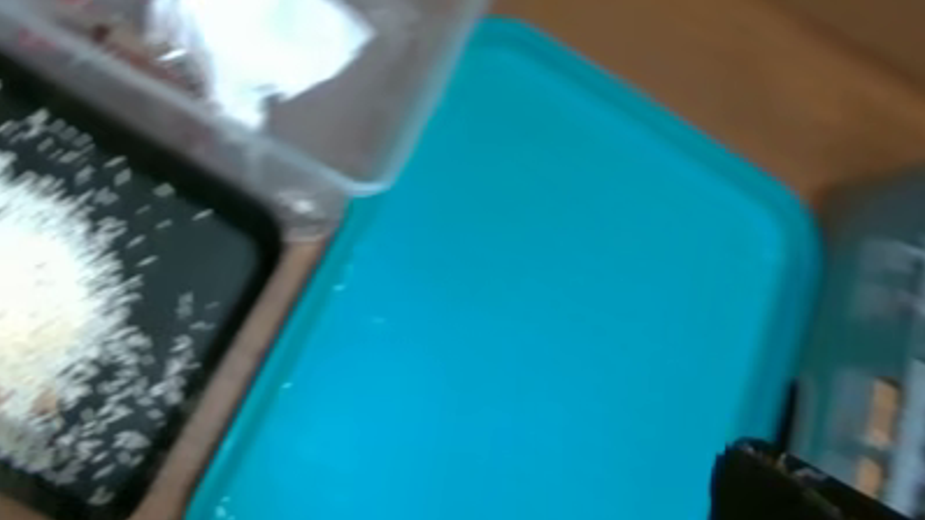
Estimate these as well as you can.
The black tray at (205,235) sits 443 millimetres from the camera.
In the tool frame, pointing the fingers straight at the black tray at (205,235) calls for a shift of 88 millimetres left and 140 millimetres down.
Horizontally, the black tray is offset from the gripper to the left.
